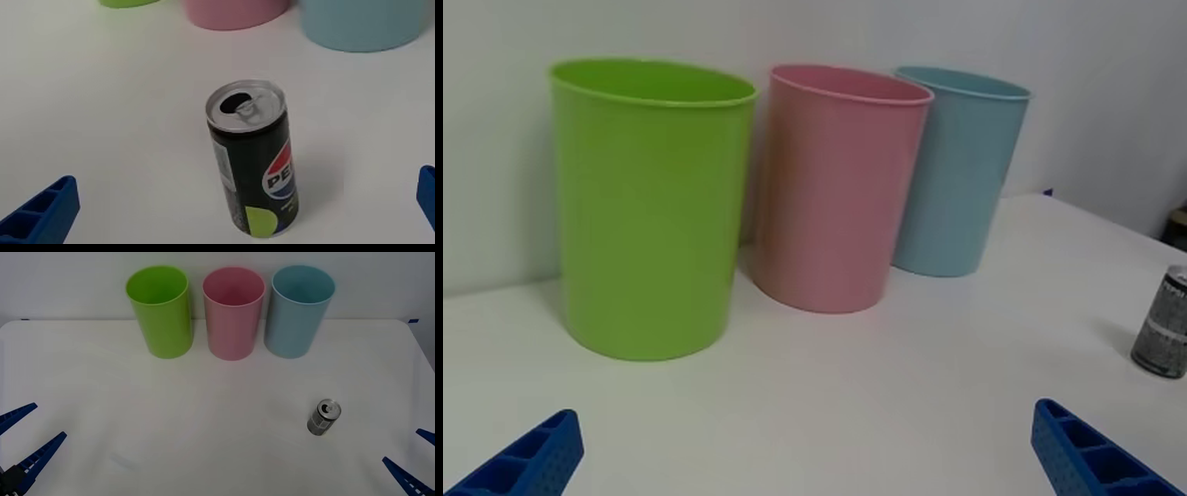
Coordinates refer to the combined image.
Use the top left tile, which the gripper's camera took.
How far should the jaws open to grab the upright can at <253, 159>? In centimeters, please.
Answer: About 5.0 cm
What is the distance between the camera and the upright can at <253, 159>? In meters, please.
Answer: About 0.285 m
